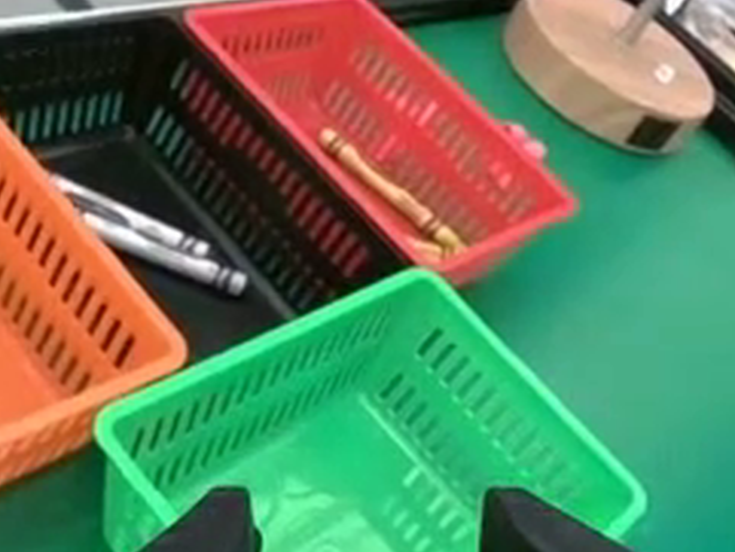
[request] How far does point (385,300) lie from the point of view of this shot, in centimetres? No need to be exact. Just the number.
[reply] 34
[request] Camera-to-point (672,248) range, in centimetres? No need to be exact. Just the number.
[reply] 57
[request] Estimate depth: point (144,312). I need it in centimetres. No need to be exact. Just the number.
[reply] 28
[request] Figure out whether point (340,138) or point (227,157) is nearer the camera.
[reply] point (227,157)
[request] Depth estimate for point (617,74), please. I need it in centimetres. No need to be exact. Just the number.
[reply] 62
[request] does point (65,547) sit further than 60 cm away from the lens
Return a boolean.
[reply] False
